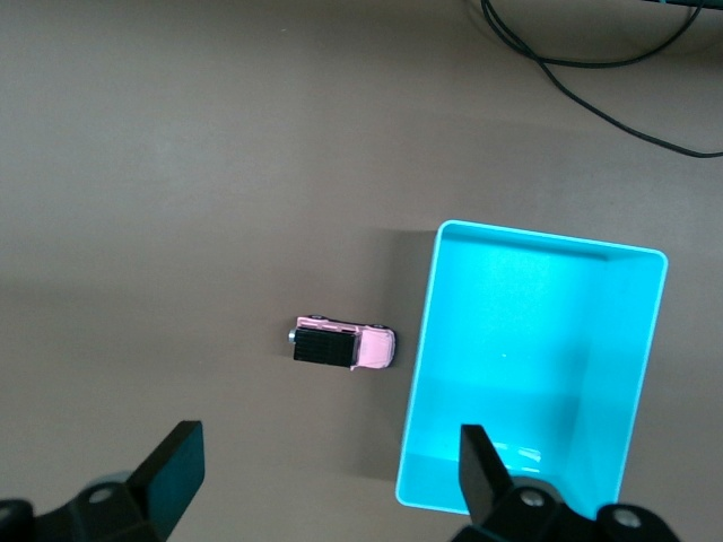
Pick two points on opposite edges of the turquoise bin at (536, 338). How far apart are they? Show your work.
True span ≈ 24.4 cm
Edge pixels: (417, 359), (640, 395)
Span in the image = √((640 - 417)² + (395 - 359)²) = 226 px
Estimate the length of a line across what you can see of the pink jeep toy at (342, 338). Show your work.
True span ≈ 5.2 cm
Edge pixels: (338, 365), (345, 321)
Span in the image = √((345 - 338)² + (365 - 321)²) = 45 px
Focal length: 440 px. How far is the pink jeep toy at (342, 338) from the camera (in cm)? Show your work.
Distance from the camera = focal length · true span / span in the image = 440 · 5.2 / 45 = 50.8 cm
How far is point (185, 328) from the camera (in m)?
0.566
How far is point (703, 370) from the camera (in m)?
0.545
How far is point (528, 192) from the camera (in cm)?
53.5
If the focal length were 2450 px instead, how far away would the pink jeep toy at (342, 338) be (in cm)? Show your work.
Distance from the camera = focal length · true span / span in the image = 2450 · 5.2 / 45 = 283.1 cm
